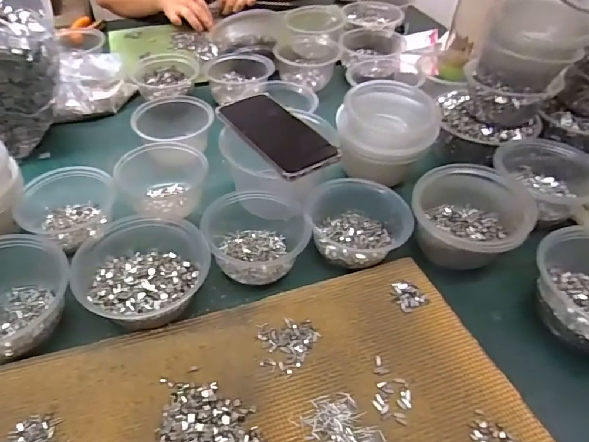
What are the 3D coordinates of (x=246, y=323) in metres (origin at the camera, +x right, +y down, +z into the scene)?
(-0.050, 0.104, 0.431)

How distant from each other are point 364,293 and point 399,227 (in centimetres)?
8.6

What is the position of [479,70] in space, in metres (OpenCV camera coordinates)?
(0.227, -0.187, 0.596)

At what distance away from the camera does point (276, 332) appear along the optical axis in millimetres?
423

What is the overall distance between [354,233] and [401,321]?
0.124 metres

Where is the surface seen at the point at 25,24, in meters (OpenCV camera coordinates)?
(-0.357, -0.261, 0.543)

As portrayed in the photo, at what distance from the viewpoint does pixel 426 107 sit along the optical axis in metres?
0.588

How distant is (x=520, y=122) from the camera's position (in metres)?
0.606

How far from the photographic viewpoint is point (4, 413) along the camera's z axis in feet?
1.114

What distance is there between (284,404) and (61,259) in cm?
25.5

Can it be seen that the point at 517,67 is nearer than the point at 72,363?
No

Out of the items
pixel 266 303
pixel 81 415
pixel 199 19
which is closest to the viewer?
pixel 81 415

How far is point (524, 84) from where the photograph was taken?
23.18 inches

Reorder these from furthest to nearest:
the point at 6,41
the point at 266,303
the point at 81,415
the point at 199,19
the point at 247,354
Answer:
the point at 199,19 > the point at 6,41 > the point at 266,303 > the point at 247,354 > the point at 81,415

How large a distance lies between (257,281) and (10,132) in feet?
1.421

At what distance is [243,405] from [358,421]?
0.099 meters

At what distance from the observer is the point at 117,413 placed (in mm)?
353

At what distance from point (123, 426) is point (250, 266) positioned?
0.205m

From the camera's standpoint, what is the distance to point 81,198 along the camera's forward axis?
20.62 inches

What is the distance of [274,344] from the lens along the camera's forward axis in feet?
1.360

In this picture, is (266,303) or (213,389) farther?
(266,303)

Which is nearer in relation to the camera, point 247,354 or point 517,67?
point 247,354

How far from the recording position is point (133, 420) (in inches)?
13.76
